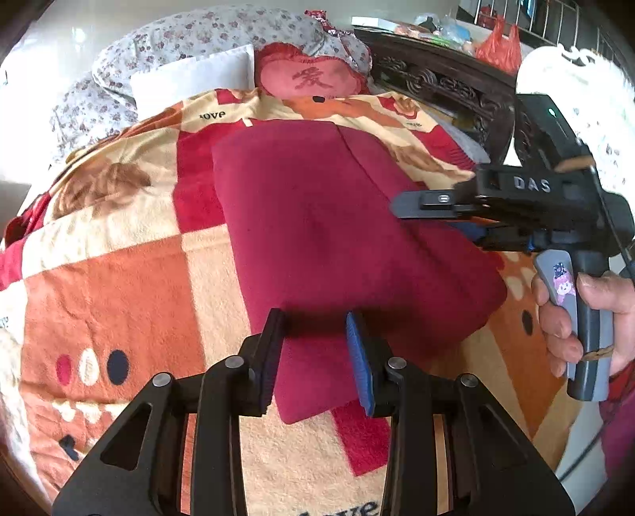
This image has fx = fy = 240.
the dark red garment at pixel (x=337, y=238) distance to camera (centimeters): 15
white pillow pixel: (x=195, y=77)
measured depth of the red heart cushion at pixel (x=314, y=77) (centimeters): 65
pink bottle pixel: not found
